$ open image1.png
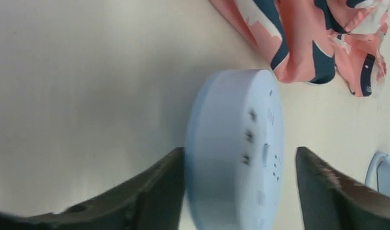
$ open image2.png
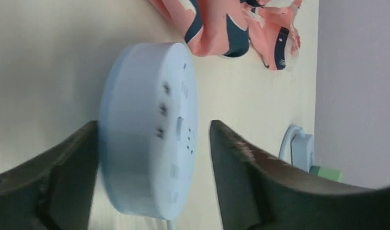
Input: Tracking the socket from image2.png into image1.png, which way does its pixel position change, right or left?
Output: right
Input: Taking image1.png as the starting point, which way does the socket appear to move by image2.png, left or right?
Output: left
